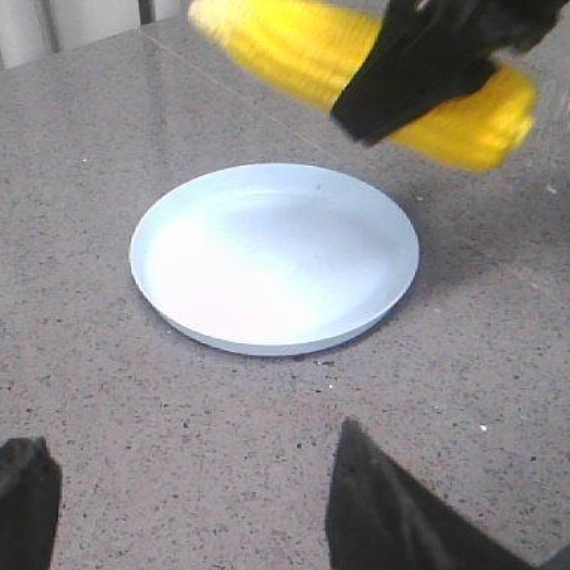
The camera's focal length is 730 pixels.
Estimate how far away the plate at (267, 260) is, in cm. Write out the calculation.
Physical size ≈ 17.9 cm
Edge pixels: (130, 259), (417, 259)
Size in pixels = 417 - 130 = 287 px
Distance from the camera = focal length * physical size / size in pixels = 730 * 17.9 / 287 = 45.5 cm
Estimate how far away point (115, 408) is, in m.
0.406
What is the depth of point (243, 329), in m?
0.436
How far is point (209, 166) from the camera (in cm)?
57.5
